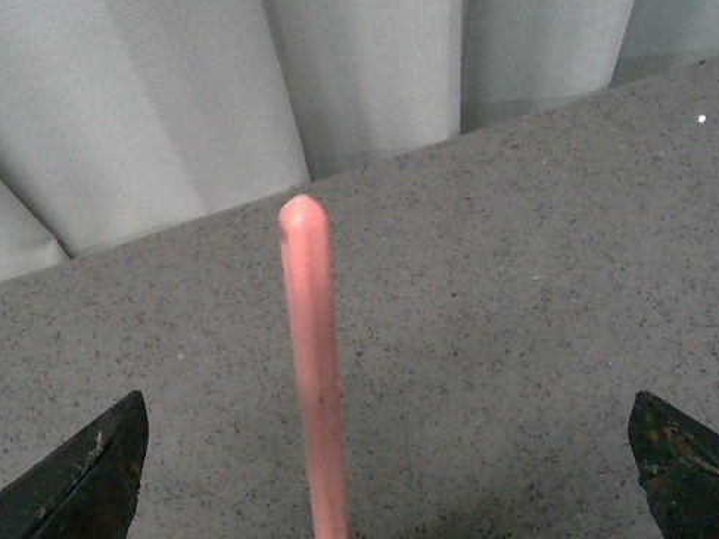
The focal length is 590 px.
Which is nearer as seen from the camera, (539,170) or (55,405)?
(55,405)

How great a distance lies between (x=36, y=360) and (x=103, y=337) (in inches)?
1.65

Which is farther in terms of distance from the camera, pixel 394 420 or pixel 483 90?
pixel 483 90

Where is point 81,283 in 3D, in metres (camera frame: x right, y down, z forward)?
(-0.175, 0.009, 0.359)

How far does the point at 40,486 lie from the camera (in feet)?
0.236

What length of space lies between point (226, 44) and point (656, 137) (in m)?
0.267

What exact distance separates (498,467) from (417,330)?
0.081m

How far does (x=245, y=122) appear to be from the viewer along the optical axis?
1.095ft

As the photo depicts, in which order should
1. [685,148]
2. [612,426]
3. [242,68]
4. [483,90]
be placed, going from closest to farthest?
[612,426]
[242,68]
[685,148]
[483,90]

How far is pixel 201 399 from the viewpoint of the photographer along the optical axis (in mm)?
307

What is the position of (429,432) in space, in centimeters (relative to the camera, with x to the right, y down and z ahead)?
(3.4, 7.9, 28.7)

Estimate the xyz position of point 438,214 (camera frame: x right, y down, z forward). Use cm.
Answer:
(4.7, -3.3, 35.9)

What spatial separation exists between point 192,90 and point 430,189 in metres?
0.155

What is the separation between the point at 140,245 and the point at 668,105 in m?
0.352

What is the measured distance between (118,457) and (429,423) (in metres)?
0.221

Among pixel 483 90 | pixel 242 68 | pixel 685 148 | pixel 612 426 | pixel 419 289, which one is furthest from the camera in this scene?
pixel 483 90

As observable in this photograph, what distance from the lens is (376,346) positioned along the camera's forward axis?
31.5 cm

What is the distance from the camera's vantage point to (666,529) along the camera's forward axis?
93mm

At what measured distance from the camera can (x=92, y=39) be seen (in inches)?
10.49

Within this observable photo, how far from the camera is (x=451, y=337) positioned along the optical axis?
314 mm

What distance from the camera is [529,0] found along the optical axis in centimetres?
37.9

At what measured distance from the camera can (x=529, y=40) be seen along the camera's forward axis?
0.400 m

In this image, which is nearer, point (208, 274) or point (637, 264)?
point (637, 264)
